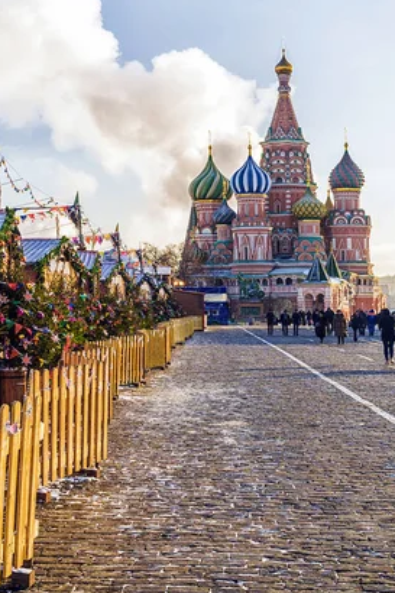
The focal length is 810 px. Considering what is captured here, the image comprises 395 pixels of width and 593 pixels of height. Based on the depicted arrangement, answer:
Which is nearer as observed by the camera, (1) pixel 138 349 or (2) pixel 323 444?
(2) pixel 323 444

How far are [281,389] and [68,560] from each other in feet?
37.3

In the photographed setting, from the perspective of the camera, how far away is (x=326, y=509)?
7.17 metres

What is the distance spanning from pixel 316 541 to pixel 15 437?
243 centimetres

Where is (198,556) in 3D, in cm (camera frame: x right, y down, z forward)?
(1, 189, 597)

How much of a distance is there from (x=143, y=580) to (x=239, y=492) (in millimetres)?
2445

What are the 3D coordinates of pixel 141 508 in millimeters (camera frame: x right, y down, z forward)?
(-506, 1903, 7349)

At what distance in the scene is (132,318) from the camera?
76.8ft

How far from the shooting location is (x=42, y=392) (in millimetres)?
7300

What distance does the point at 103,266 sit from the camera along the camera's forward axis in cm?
3430

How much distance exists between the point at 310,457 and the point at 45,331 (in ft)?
15.4

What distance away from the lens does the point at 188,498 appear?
7.64 m

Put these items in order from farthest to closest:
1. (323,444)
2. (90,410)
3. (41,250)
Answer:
1. (41,250)
2. (323,444)
3. (90,410)

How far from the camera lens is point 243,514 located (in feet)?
23.1

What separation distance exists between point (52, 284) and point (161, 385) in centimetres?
383

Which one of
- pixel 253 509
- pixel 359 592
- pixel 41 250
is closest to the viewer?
pixel 359 592

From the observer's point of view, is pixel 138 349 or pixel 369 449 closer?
pixel 369 449

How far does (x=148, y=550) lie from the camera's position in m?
6.14

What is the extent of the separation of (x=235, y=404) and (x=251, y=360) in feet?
37.3

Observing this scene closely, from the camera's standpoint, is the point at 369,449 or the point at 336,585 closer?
the point at 336,585

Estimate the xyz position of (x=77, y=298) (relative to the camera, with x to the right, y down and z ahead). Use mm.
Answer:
(-2549, 45, 17237)

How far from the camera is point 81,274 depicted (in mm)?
22169

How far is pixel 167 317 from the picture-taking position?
42905mm
